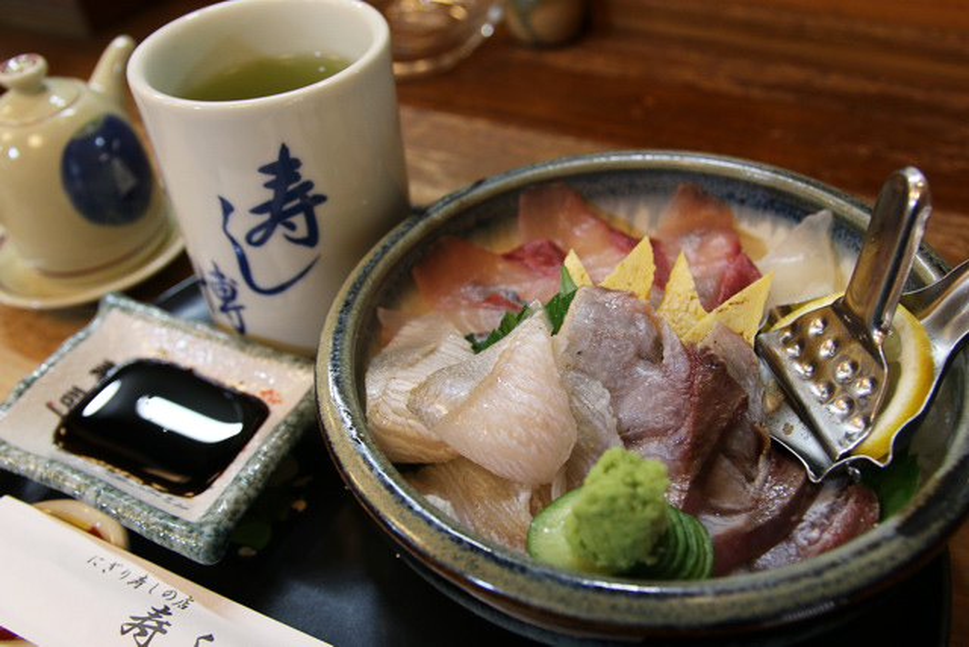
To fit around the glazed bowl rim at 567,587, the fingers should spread 156 mm.
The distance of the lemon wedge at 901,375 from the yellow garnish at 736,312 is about 53 mm.
